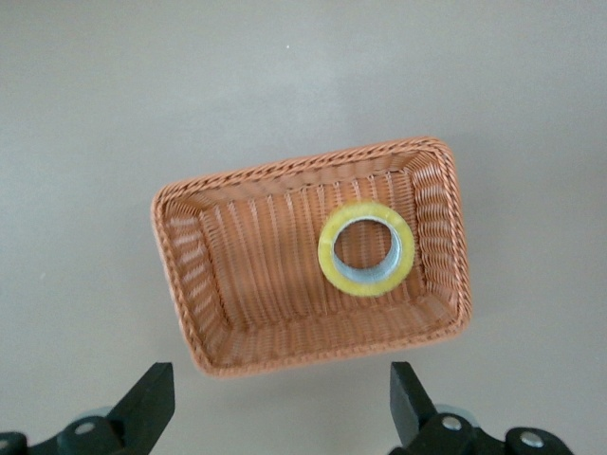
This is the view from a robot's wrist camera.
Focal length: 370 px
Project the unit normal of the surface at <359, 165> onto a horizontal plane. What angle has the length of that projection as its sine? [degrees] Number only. 70
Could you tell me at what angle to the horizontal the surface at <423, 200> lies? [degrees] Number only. 69
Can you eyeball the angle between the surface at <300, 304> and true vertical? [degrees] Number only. 89
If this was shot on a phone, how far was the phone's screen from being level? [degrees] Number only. 10
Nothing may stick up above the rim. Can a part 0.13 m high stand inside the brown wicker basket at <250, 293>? No
